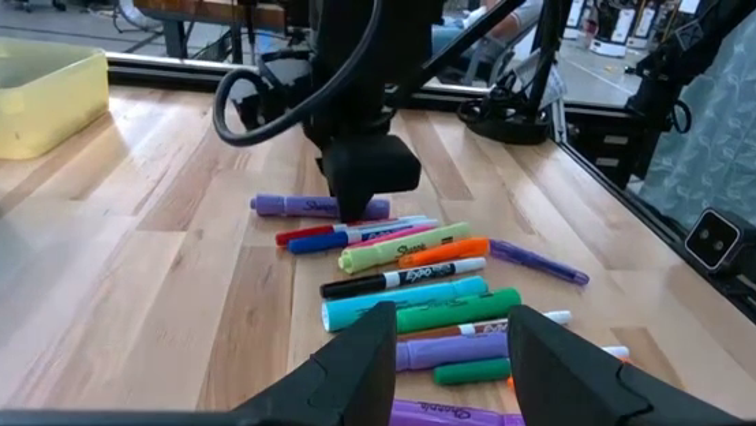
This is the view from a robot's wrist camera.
The separation between the fingertips and the yellow-green marker located at (358, 258) measures 24.1 cm.
The left/right displacement of the purple marker located at (422, 421) relative to the tool tip is 0.9 cm left.
Measured along the approach axis, the fingertips are short of the orange marker located at (470, 247) by 26.4 cm.
The forward distance from the fingertips along the gripper's pointing direction to the purple marker located at (422, 421) is 8.9 cm.
Laterally, the orange marker located at (470, 247) lies away from the gripper tips by 3.2 cm right.
